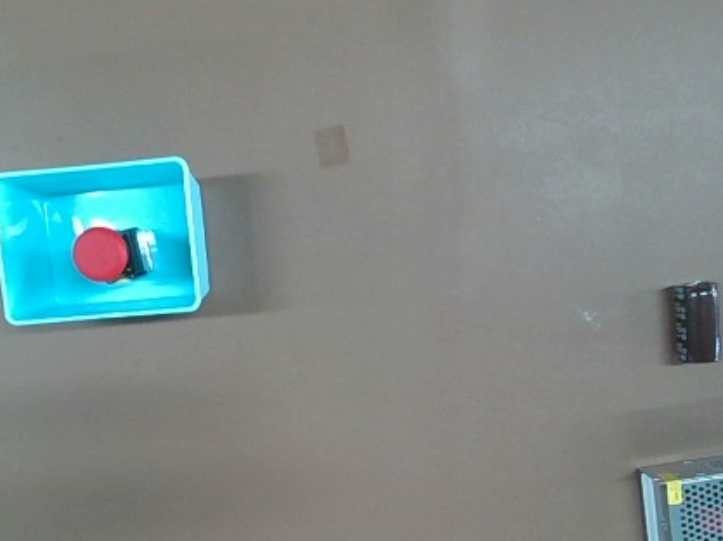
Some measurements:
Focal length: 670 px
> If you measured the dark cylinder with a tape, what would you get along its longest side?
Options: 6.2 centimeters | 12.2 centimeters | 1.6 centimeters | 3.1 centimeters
6.2 centimeters
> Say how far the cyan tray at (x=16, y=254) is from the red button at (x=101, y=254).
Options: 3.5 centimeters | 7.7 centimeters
7.7 centimeters
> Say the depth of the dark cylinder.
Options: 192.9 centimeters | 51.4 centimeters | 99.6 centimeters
51.4 centimeters
